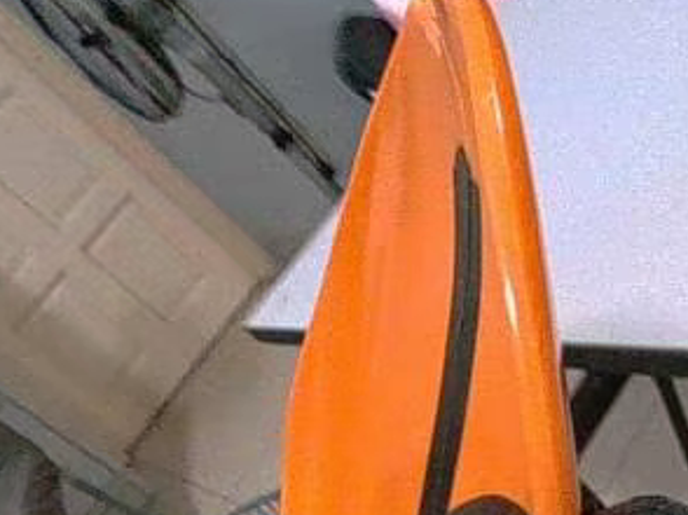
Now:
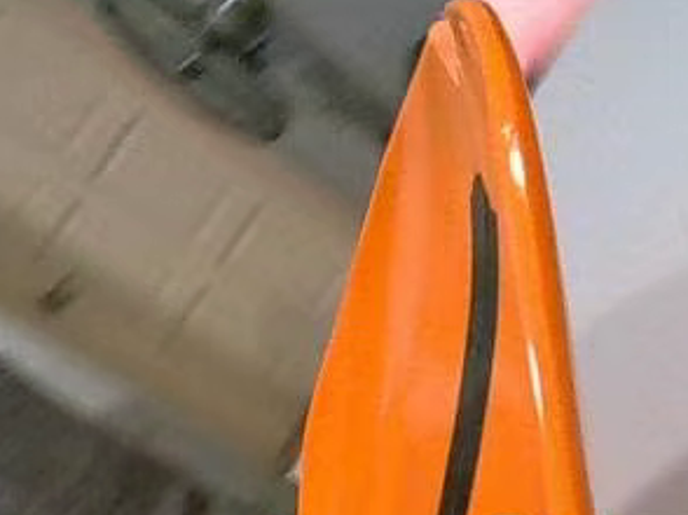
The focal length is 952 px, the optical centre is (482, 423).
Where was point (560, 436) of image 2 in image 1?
moved
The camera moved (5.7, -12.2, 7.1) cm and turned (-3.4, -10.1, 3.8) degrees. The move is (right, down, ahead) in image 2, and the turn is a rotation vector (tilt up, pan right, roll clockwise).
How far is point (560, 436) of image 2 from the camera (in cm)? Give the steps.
Match in image 1: it moved, so can't triangulate
Depth by eye ~ 7.9 cm
